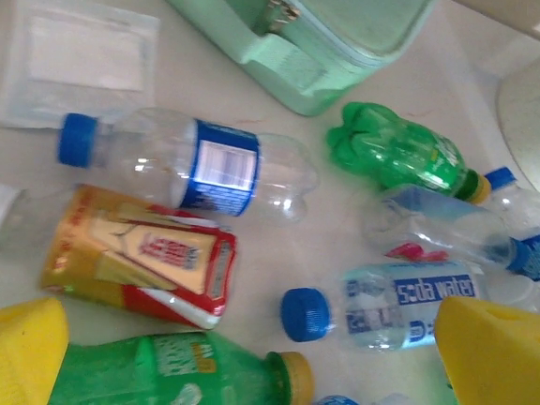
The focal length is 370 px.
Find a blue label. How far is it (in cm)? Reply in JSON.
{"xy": [223, 174], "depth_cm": 21.3}
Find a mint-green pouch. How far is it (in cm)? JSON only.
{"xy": [309, 24], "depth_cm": 25.1}
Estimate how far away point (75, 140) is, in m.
0.20
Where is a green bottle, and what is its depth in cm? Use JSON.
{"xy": [378, 144], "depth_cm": 28.9}
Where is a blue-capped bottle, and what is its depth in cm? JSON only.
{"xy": [175, 160], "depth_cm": 20.5}
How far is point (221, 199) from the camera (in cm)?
22.0
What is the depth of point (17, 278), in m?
0.20
